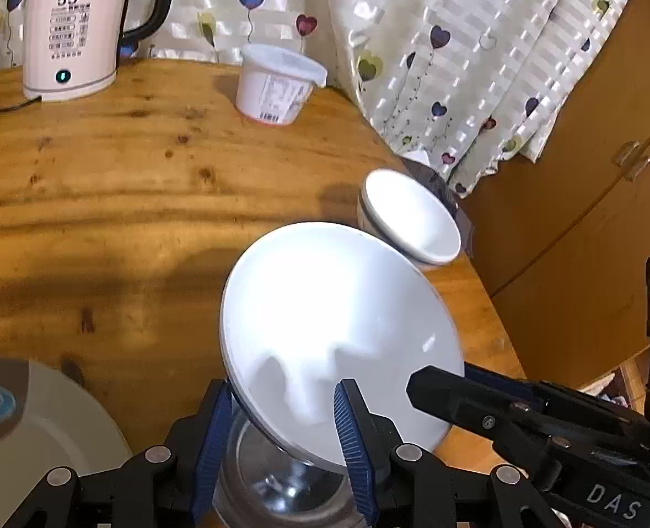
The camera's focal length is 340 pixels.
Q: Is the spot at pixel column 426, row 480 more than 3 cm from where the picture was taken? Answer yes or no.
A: yes
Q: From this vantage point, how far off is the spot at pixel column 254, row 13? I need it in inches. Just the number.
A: 19.4
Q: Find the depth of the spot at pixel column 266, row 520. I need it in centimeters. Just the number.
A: 14.0
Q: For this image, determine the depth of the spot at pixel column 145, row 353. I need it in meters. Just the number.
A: 0.188
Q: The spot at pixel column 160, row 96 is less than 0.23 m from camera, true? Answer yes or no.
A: no
